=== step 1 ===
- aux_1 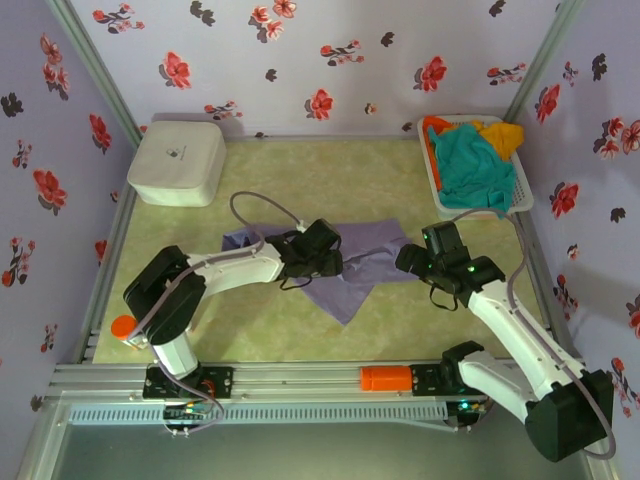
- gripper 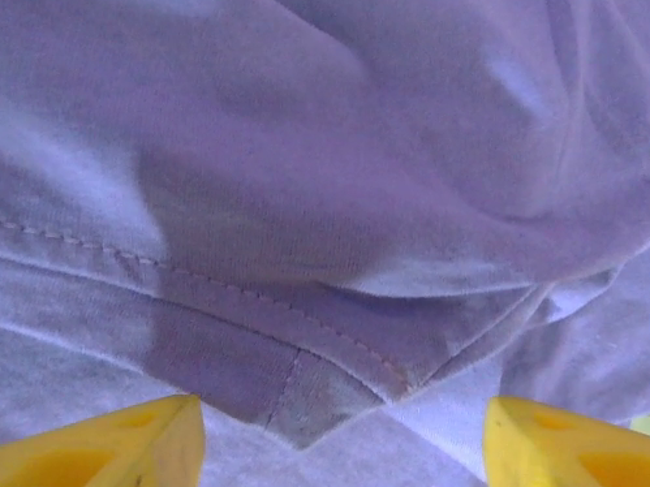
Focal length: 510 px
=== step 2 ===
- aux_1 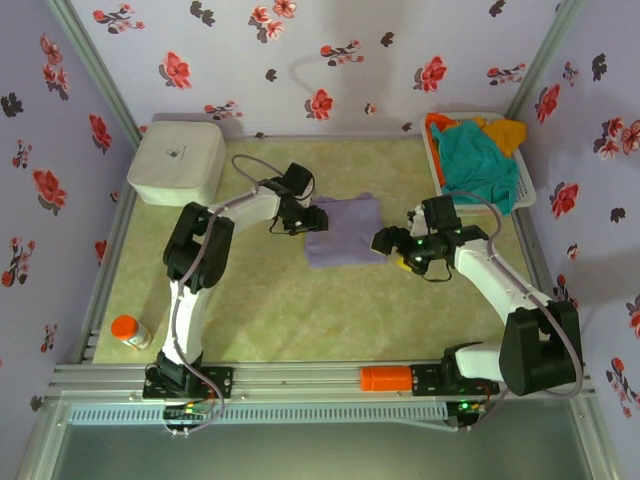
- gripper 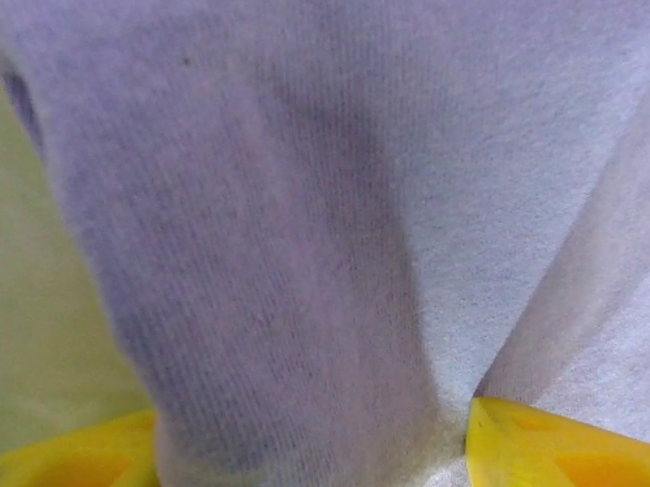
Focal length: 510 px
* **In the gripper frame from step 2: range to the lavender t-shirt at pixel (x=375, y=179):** 9.2 cm.
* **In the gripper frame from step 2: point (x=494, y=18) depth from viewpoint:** 9.3 cm.
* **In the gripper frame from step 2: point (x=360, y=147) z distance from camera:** 8.9 cm.
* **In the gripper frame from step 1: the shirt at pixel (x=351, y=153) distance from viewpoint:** 9.8 cm.
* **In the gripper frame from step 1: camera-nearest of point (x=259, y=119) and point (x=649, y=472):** Point (x=649, y=472).
